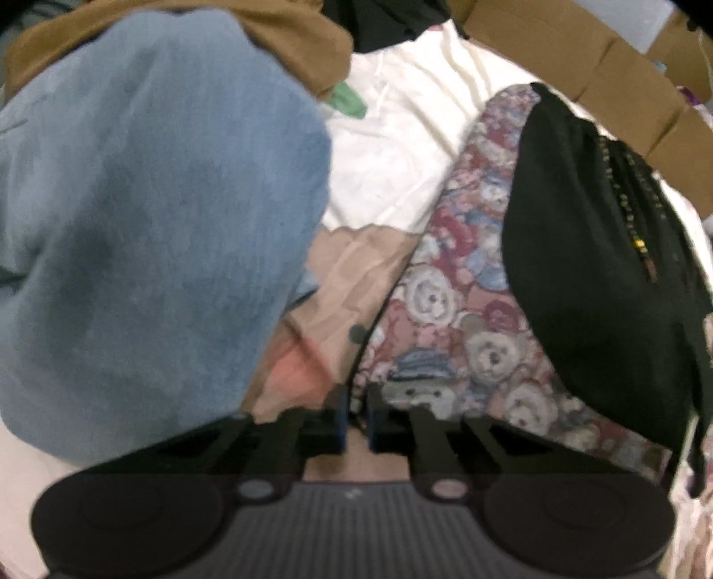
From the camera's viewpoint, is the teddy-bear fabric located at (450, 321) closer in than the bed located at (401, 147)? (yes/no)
yes
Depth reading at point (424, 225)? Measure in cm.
I'd say 21.9 centimeters.
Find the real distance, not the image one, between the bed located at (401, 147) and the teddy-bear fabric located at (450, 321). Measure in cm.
My estimate is 14.9 centimeters.
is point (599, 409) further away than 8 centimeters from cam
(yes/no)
yes
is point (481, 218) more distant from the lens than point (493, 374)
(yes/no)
yes
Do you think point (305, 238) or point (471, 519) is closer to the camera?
Point (471, 519), it seems.
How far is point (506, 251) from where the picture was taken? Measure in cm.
That's 21.6 centimeters.
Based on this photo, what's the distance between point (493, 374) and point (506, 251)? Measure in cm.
9.2 centimeters
